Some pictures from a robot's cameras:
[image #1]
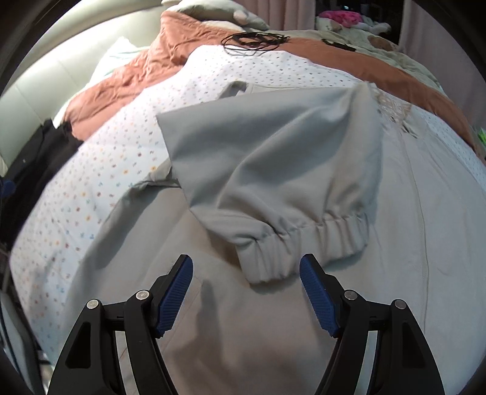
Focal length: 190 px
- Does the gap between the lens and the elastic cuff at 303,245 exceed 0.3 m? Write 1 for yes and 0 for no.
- 0
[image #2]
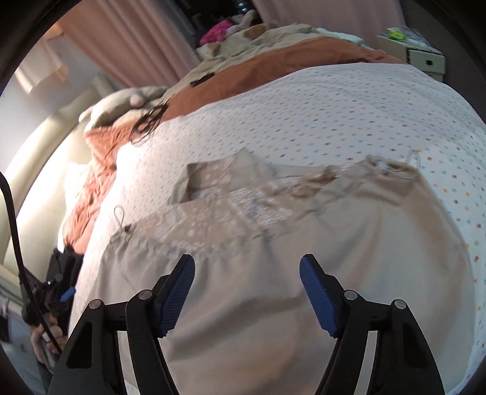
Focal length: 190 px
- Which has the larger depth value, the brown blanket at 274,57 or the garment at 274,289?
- The brown blanket
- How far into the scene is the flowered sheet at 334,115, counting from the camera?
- Roughly 0.314 m
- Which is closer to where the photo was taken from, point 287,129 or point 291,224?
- Point 291,224
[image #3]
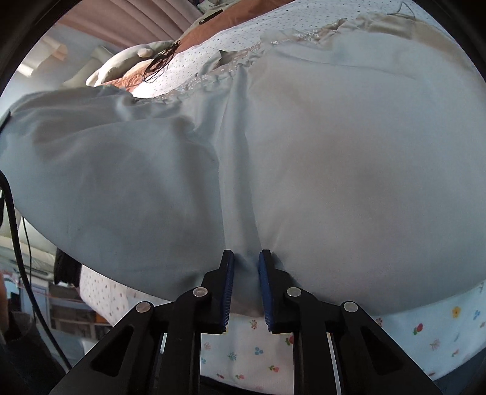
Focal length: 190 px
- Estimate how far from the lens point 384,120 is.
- Roughly 0.081 m
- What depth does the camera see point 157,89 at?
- Roughly 0.546 m
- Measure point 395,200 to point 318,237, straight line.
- Roughly 0.046 m
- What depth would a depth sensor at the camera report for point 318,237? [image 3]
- Roughly 0.093 m
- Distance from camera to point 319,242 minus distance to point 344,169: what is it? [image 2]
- Roughly -0.038 m
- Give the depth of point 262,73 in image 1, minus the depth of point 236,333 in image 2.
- 0.232 m
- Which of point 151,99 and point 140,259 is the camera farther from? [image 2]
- Point 151,99
